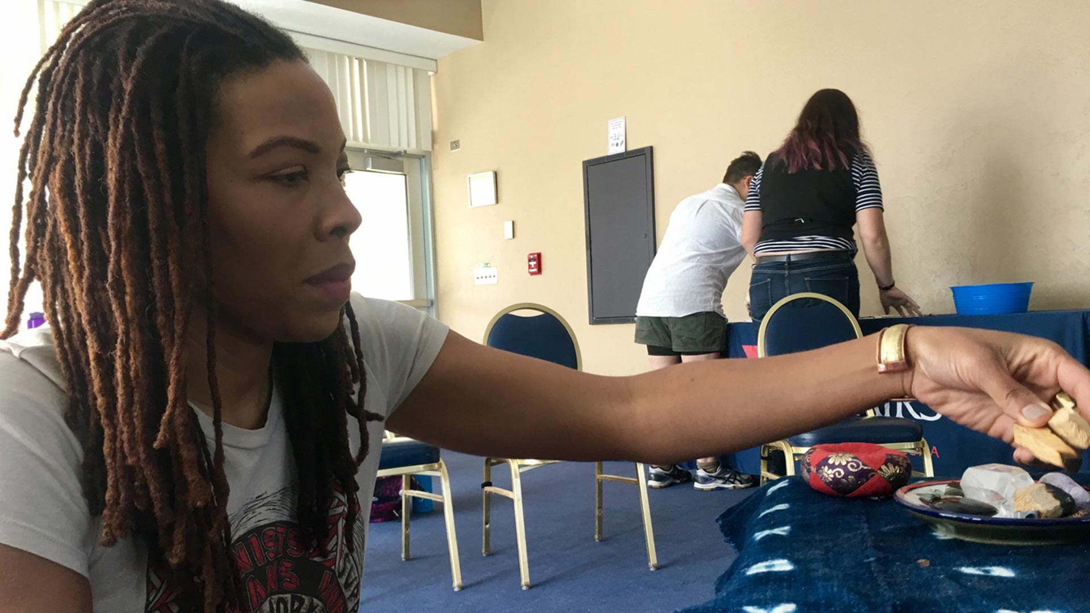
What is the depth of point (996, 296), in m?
2.93
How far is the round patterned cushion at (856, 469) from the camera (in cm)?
114.6
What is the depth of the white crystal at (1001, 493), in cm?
97.2
